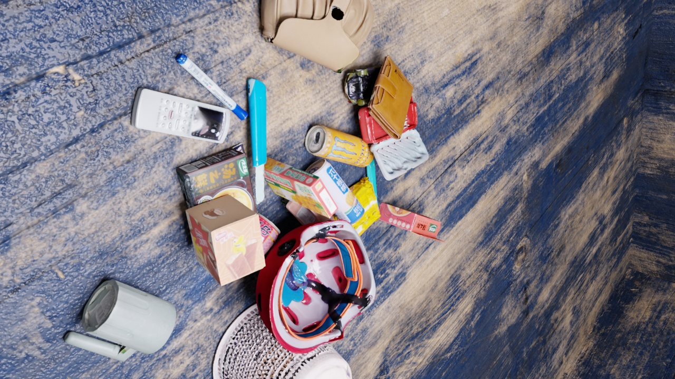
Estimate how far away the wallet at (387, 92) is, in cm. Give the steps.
Edges: (388, 55), (399, 138)
Physical span ≈ 16.3 cm
Apparent span = √((399 − 388)² + (138 − 55)²) = 84 px
Focal length ≈ 480 px
Depth = focal length × physical span ÷ apparent span = 480 × 16.3 ÷ 84 = 93.1 cm
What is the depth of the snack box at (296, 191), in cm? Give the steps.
Edges: (264, 171), (336, 206)
Physical span ≈ 13.7 cm
Apparent span = √((336 − 264)² + (206 − 171)²) = 80 px
Depth = focal length × physical span ÷ apparent span = 480 × 13.7 ÷ 80 = 82.2 cm
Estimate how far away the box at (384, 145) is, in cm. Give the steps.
Edges: (368, 107), (385, 178)
Physical span ≈ 15.4 cm
Apparent span = √((385 − 368)² + (178 − 107)²) = 73 px
Depth = focal length × physical span ÷ apparent span = 480 × 15.4 ÷ 73 = 101.3 cm
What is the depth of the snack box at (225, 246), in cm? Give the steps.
Edges: (214, 199), (241, 278)
Physical span ≈ 12.7 cm
Apparent span = √((241 − 214)² + (278 − 199)²) = 83 px
Depth = focal length × physical span ÷ apparent span = 480 × 12.7 ÷ 83 = 73.4 cm
